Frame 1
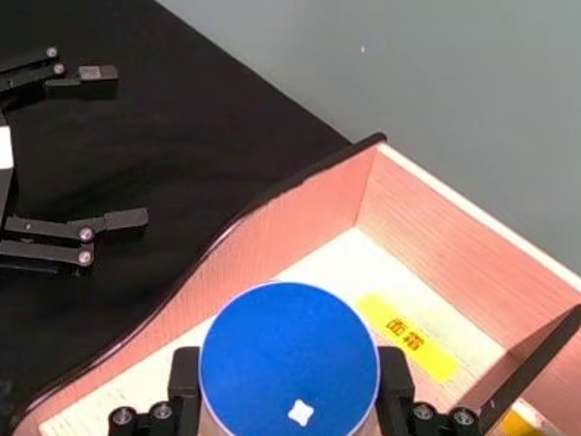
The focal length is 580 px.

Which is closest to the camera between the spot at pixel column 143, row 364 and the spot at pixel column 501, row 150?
spot at pixel column 143, row 364

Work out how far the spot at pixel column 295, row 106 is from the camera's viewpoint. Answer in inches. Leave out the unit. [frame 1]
20.4

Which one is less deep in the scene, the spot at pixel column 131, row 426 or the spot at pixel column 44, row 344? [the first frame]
spot at pixel column 131, row 426

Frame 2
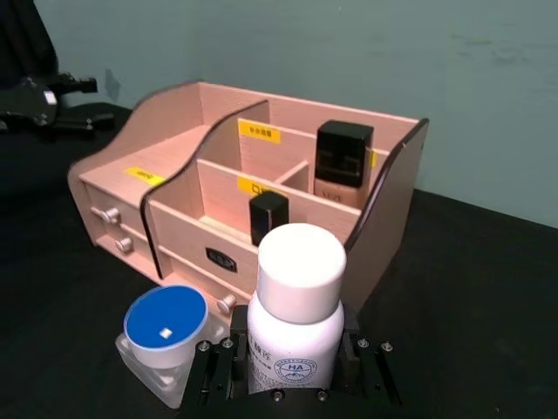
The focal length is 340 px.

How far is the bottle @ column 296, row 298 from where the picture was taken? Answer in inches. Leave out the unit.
4.7

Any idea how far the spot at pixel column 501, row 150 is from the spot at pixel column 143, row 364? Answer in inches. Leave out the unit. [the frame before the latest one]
11.0

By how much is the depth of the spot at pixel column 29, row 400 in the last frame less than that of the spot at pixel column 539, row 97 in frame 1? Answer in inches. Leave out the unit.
4.8

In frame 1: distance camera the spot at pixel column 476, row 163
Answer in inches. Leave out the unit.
16.3

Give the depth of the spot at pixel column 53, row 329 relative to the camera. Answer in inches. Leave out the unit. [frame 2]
11.2

